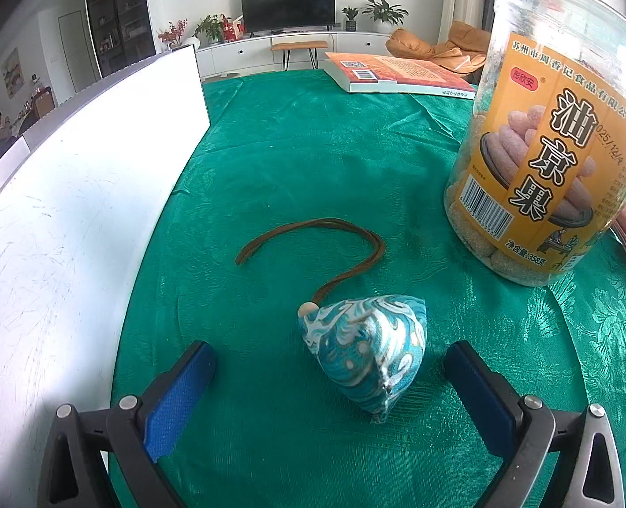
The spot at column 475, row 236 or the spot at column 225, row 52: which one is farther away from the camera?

I think the spot at column 225, row 52.

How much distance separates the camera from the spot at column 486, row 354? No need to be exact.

Approximately 12 cm.

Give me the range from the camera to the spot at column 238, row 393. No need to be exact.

I'd say 11 cm.

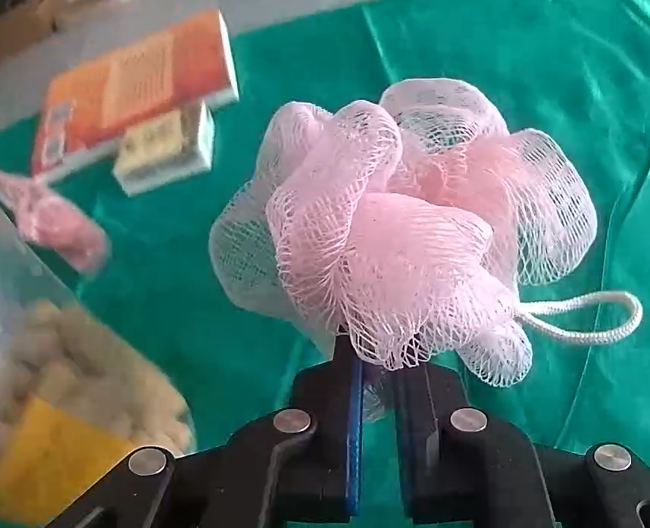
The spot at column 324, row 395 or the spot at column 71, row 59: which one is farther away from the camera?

I think the spot at column 71, row 59.

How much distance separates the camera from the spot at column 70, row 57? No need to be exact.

Approximately 194 cm.

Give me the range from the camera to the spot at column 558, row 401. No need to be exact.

I'd say 19 cm.

